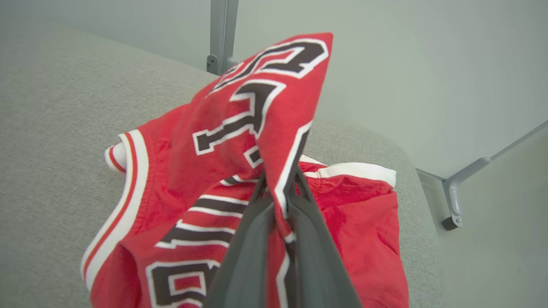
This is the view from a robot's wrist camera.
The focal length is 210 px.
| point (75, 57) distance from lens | 0.318 m |
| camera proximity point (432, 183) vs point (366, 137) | point (366, 137) |
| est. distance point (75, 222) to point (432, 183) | 1.064 m |
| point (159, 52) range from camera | 0.687 m |
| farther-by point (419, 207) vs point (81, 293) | 0.154 m |
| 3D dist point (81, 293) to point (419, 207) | 0.404 m |
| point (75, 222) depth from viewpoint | 0.185 m |
